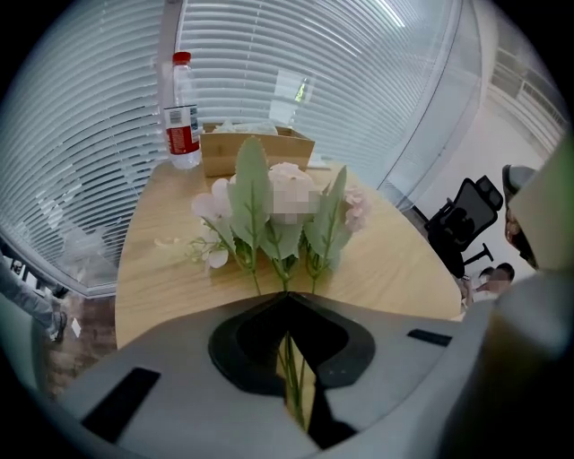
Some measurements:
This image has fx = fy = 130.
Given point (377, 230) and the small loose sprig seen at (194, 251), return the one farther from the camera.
Point (377, 230)

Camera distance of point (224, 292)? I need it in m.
~0.118 meters

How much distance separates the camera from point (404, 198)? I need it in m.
~1.303 meters

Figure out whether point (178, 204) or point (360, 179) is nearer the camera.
Point (178, 204)

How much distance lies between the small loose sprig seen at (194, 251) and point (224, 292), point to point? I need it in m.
~0.061 meters

